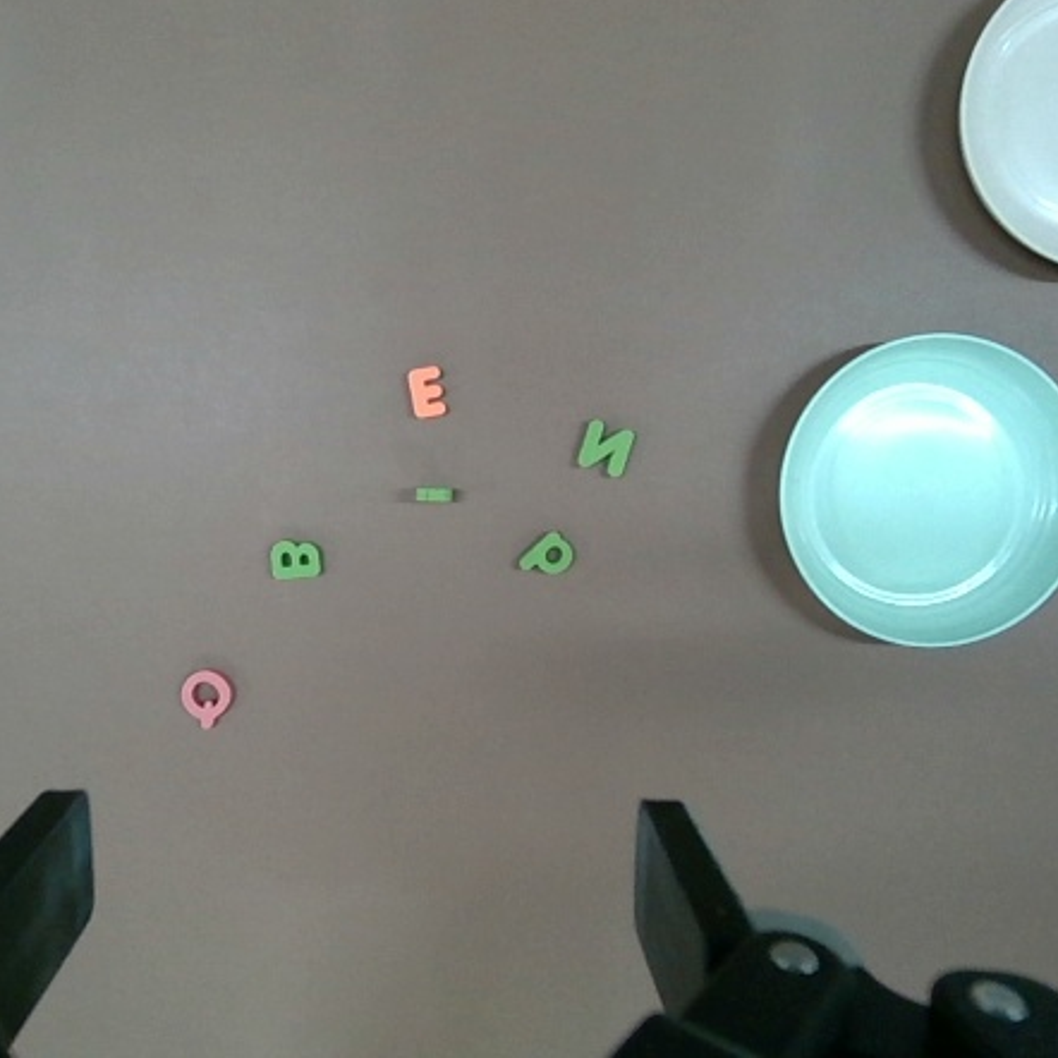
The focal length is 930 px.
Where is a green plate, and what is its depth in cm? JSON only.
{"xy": [934, 484], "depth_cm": 60.0}
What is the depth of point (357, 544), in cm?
61.3
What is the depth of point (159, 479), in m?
0.61
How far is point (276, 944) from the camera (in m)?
0.63
